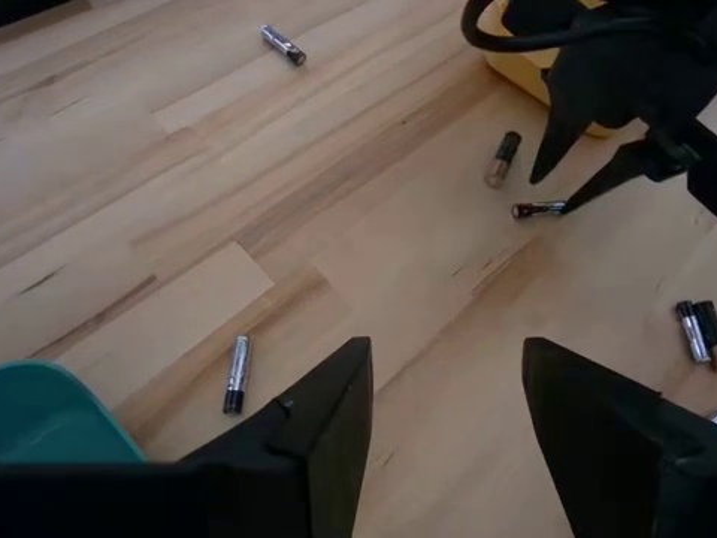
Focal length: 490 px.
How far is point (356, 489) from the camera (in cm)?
8.7
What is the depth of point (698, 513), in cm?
5.3
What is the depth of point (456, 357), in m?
0.303
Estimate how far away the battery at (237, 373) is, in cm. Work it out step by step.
Actual size: about 4.4 cm
Edges: (231, 415), (244, 335)
Size in the image = sqrt((244 - 231)^2 + (415 - 335)^2) = 81 px
Depth = focal length * actual size / size in the image = 490 * 4.4 / 81 = 26.6 cm
